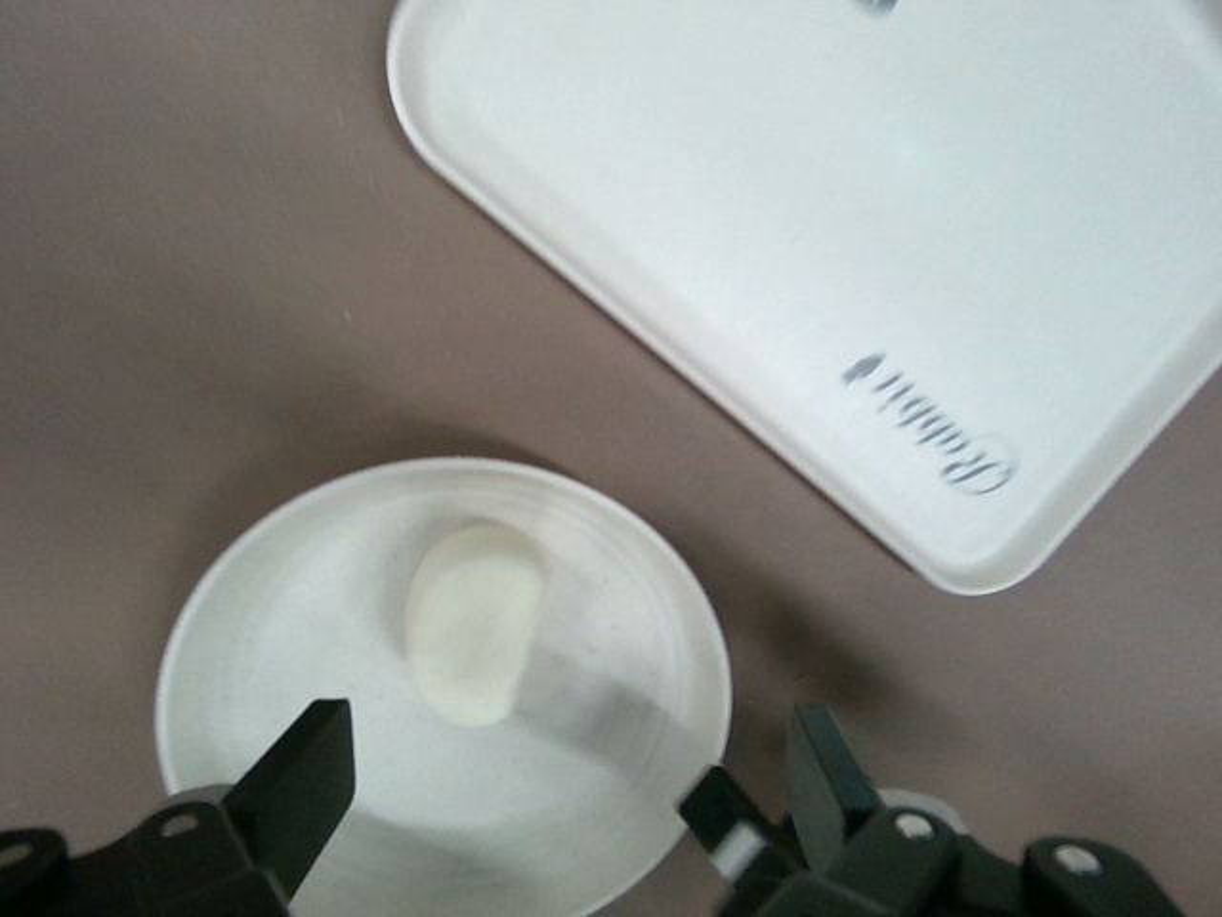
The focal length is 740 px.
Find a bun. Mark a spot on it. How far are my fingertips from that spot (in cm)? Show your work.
Where the fingertips would meet: at (570, 746), depth ≈ 16.4 cm
Bun: at (474, 623), depth ≈ 26.0 cm
Ahead = object depth - fingertip depth = 26.0 - 16.4 = 9.6 cm
Right of the fingertips ≈ -4.0 cm
Down from the fingertips ≈ -0.7 cm
Distance = √(ahead² + right² + down²) = √(9.6² + (-4.0)² + (-0.7)²) = 10.4 cm
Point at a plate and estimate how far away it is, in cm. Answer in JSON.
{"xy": [344, 574], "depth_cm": 25.3}
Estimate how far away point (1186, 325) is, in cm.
28.1
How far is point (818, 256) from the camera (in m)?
0.25
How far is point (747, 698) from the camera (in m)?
0.30
